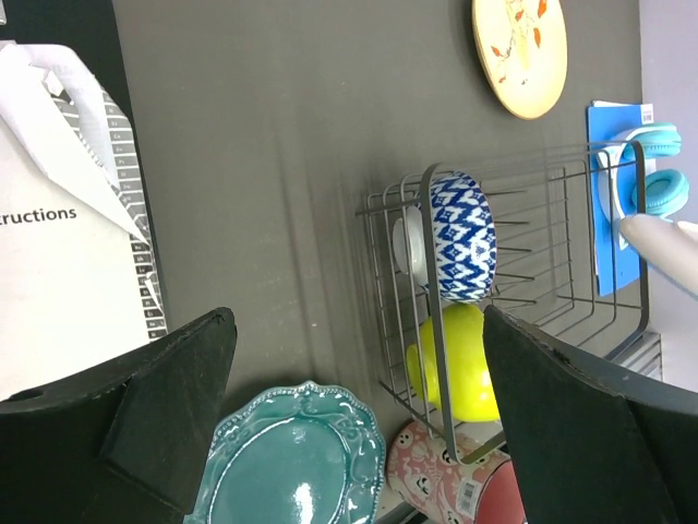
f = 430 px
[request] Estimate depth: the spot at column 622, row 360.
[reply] approximately 31.5 in
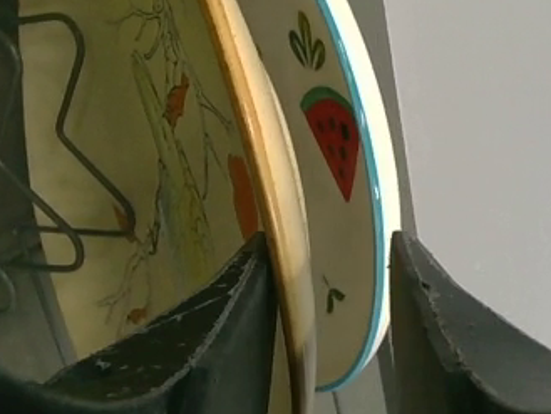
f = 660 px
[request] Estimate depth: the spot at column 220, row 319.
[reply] approximately 3.8 in
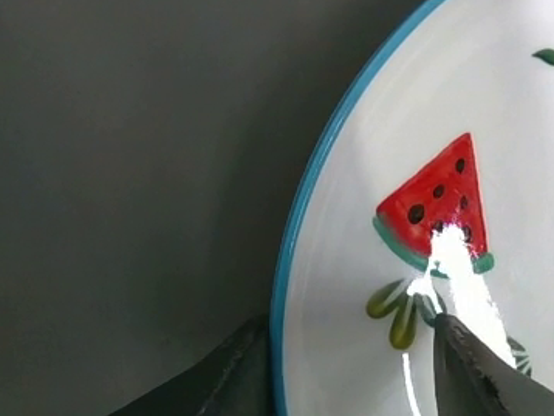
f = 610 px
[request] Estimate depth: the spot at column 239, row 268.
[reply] approximately 5.9 in
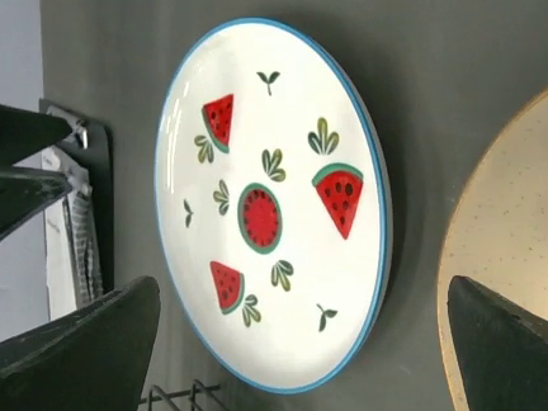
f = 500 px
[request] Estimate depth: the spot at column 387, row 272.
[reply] approximately 8.4 in
